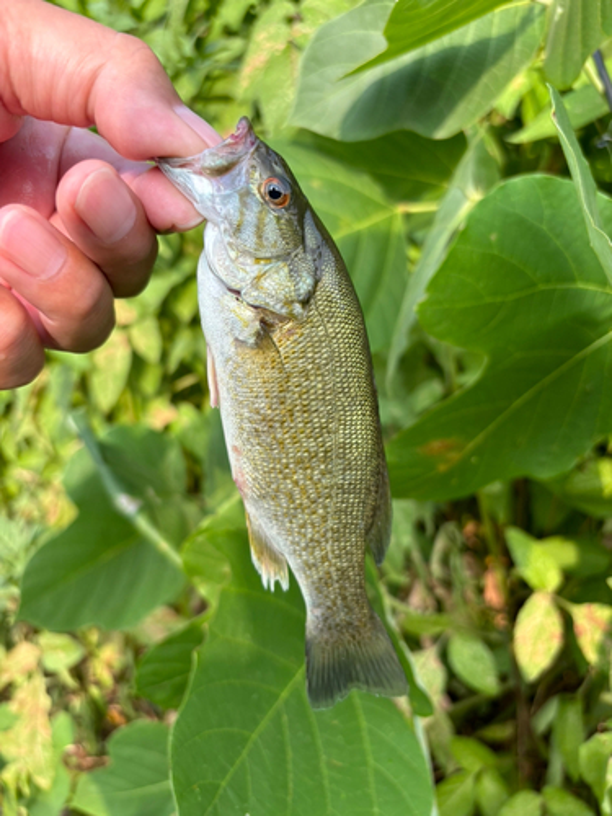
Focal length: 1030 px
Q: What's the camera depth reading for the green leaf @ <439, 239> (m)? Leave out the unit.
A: 0.287
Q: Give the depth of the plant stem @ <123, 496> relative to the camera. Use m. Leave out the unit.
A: 0.359
